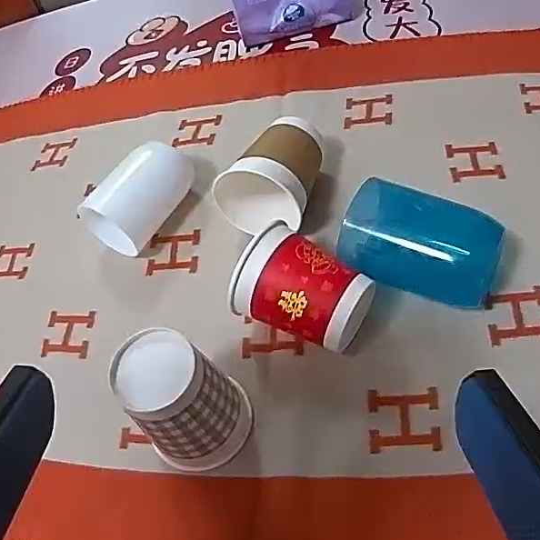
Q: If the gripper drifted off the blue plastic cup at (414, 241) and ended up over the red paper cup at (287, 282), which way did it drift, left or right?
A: left
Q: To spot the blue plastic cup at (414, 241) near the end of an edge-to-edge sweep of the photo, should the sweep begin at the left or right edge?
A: left
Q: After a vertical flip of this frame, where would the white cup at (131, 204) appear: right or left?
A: left
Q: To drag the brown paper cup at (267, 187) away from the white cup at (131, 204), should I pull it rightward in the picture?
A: yes
